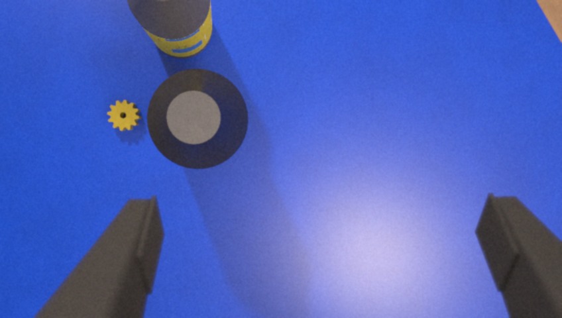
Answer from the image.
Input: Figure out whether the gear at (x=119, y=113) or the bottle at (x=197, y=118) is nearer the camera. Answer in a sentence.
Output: Between the bottle at (x=197, y=118) and the gear at (x=119, y=113), the one closer to the camera is the bottle.
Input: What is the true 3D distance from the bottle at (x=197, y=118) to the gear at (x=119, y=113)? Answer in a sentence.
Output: A straight line from the bottle at (x=197, y=118) to the gear at (x=119, y=113) would be 19.8 cm long.
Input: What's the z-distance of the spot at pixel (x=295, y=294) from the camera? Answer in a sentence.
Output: The camera sees the spot at pixel (x=295, y=294) at a depth of 51.0 cm.
